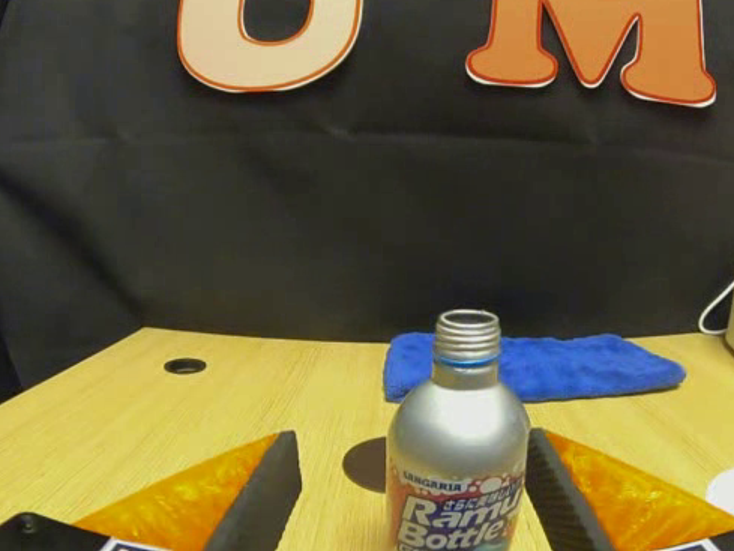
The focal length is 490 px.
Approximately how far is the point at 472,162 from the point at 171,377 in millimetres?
461

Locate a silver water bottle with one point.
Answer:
[455, 485]

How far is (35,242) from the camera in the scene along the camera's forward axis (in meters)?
0.58

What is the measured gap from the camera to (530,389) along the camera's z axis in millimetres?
476

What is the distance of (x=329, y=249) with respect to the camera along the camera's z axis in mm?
618

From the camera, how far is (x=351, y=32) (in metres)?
0.51

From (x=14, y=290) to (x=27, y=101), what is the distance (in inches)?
12.50

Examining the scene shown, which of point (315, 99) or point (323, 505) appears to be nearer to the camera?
point (323, 505)

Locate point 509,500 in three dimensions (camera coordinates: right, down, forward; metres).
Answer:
(0.056, 0.108, 0.173)

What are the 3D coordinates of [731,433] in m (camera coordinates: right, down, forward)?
(0.354, 0.190, 0.352)

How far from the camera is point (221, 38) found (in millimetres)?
507

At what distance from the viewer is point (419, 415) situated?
177 mm

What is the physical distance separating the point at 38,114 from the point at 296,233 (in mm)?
429

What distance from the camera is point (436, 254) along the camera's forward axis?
613 mm

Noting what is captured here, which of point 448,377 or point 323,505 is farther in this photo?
point 323,505

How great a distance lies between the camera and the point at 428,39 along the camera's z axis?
507 millimetres

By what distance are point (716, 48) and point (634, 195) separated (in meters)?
0.27

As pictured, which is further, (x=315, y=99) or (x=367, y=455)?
(x=315, y=99)
